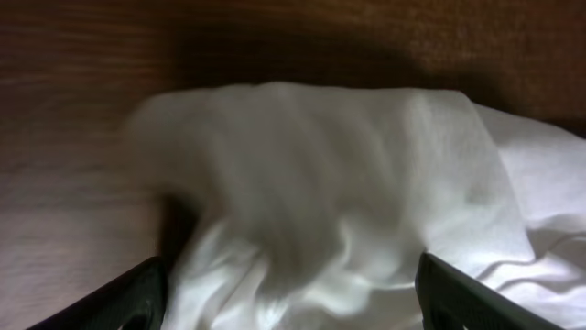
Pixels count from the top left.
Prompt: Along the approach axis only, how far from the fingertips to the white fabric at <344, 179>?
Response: About 0.9 cm.

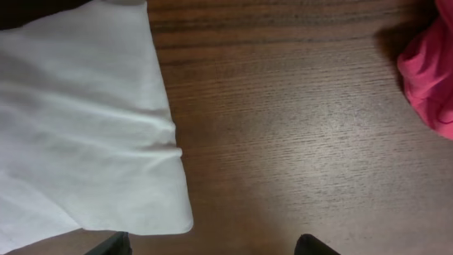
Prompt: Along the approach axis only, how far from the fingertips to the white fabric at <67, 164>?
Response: About 9.8 cm.

